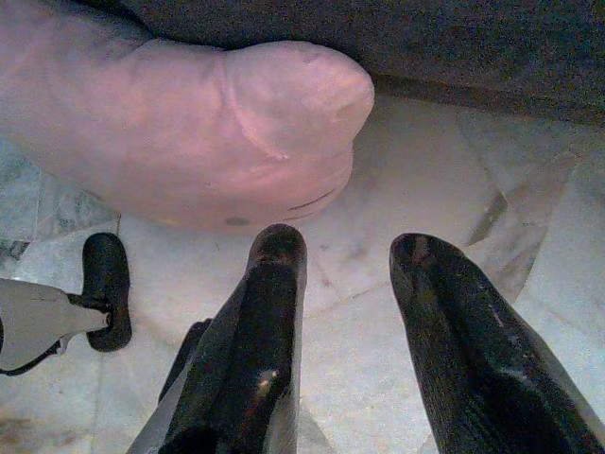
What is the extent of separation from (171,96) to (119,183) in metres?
0.142

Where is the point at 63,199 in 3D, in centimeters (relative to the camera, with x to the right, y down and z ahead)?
(-41.7, -3.6, 67.1)

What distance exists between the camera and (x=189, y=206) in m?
0.439

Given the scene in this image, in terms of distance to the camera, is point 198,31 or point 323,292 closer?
point 198,31

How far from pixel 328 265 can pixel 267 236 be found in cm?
53.8

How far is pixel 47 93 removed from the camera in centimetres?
34.5

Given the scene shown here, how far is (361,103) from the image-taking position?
32.8 centimetres

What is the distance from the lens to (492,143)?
2.055 ft

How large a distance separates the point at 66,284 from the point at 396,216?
0.576 metres

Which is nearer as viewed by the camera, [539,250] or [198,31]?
[198,31]

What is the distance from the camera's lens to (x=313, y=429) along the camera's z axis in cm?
60.1

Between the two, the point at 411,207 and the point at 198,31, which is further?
the point at 411,207

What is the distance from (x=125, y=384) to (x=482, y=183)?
2.242ft

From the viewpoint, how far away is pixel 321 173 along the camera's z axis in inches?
16.38

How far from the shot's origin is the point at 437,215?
0.630 m

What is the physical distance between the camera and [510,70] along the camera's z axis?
305 mm

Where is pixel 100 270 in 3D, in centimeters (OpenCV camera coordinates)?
(-30.6, 7.7, 58.2)

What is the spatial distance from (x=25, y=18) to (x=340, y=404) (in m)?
0.618

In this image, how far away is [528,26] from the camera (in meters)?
0.256

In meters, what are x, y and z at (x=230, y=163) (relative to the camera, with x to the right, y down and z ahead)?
(-0.067, -0.055, 0.367)

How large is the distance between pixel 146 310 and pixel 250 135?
0.434m
